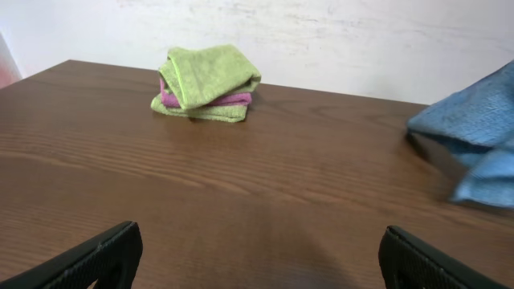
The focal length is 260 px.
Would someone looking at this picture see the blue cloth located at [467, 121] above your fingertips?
yes

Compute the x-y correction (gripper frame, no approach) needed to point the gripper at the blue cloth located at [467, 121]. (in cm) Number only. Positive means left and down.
-25.9, 4.3

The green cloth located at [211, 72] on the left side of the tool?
yes

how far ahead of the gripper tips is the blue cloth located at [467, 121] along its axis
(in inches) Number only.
9.1

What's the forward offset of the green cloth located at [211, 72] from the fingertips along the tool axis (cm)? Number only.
38.6

